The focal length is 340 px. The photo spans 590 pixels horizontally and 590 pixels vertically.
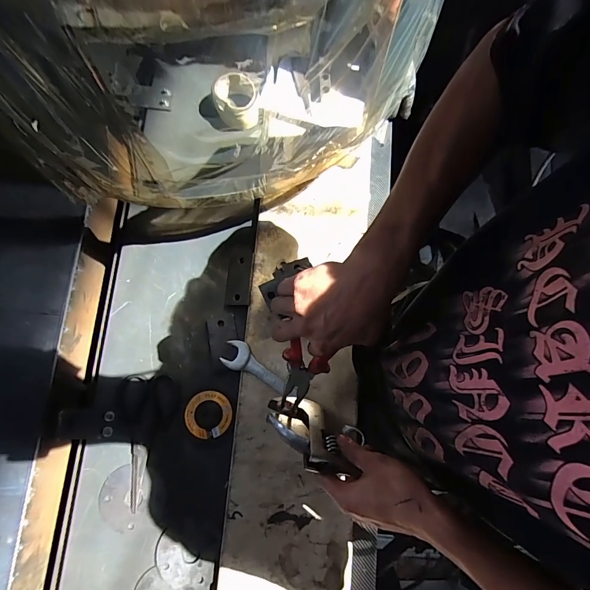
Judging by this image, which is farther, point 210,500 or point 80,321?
point 80,321

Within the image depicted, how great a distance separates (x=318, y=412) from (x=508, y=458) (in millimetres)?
237

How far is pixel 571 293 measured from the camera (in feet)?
0.71

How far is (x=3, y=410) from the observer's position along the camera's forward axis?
565 millimetres

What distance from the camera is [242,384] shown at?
589mm

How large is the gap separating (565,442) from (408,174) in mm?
244

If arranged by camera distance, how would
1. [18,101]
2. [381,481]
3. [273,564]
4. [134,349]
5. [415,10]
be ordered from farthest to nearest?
[134,349] → [273,564] → [415,10] → [18,101] → [381,481]

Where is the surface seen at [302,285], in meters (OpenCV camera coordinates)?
(0.008, -0.008, 0.335)

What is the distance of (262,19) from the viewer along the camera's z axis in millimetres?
316

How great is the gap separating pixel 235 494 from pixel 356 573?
25.1cm

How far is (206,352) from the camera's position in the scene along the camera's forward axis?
613mm

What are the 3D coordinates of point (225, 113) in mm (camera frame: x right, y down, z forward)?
(-133, -347, 693)

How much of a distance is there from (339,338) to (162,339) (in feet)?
1.34

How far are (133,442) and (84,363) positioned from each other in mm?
212

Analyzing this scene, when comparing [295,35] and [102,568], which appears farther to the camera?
[102,568]

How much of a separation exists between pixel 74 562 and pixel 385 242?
67.8 cm

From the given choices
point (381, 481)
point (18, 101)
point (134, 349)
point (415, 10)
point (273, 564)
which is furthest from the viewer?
point (134, 349)

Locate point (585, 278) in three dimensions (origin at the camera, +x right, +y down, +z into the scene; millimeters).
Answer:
(183, -10, 206)

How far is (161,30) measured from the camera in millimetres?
305

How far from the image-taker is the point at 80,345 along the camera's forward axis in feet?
2.21

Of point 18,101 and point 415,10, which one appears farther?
point 415,10

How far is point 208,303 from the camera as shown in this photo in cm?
63.7

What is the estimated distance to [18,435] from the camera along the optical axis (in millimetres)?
559
